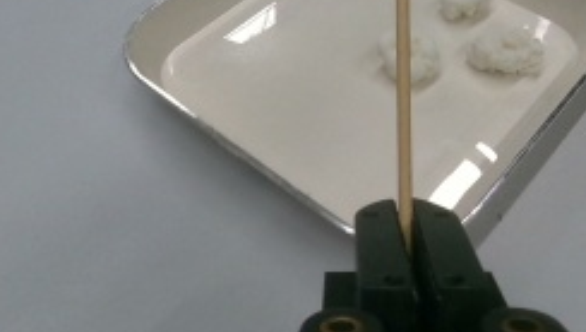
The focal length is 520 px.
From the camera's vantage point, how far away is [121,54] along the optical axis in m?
0.23

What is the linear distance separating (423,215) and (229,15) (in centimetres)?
17.0

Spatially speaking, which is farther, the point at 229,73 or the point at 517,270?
the point at 229,73

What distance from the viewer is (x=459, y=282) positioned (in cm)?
7.5

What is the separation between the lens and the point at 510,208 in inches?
6.76

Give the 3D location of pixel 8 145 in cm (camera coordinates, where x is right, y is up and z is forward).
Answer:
(-10.6, 0.7, 20.8)

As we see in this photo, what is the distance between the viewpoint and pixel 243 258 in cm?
17.0

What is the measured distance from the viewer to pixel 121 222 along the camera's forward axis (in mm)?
183

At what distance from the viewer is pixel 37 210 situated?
0.19 m

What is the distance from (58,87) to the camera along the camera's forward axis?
0.22 meters

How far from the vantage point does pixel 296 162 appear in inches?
7.44

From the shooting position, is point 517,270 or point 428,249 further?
point 517,270

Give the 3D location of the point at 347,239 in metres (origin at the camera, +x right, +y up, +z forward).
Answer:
(0.018, -0.024, 0.170)

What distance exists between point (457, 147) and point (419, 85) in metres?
0.03

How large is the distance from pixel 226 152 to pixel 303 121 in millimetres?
31

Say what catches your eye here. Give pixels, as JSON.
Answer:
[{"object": "thin wooden skewer", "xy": [404, 70]}]

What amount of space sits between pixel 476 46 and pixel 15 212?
0.18m

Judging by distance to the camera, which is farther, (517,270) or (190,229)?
(190,229)
